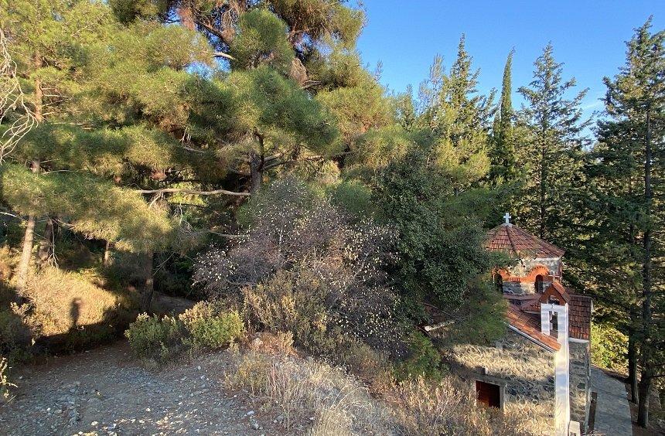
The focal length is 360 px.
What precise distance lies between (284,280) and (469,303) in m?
3.94

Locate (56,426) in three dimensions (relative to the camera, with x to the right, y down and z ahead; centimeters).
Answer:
(-346, 261, 450)

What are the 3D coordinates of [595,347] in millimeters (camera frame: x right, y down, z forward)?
(13797, 6807, 18844)

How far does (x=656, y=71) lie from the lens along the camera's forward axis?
42.7ft

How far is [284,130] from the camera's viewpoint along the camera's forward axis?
805 centimetres

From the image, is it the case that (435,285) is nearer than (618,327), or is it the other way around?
(435,285)

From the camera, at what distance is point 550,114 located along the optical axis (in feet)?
60.2

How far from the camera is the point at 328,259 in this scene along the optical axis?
678 cm

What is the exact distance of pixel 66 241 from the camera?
45.9 feet

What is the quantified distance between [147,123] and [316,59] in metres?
5.43

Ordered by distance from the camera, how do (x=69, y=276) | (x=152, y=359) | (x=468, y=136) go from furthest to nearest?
(x=468, y=136) → (x=69, y=276) → (x=152, y=359)

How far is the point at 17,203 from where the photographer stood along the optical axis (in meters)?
7.02

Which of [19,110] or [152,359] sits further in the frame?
[19,110]

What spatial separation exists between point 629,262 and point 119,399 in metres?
16.8

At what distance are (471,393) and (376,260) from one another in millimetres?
3271

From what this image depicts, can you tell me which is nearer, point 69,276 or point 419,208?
point 419,208

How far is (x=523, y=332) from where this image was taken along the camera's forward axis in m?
7.93

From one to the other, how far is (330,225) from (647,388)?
578 inches

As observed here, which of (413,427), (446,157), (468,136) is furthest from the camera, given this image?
(468,136)

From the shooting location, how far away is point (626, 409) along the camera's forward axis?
12805mm

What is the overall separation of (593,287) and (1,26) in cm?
1989

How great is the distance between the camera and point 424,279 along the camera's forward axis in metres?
7.25

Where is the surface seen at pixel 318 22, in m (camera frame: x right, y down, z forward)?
(-0.40, -5.73, 10.52)
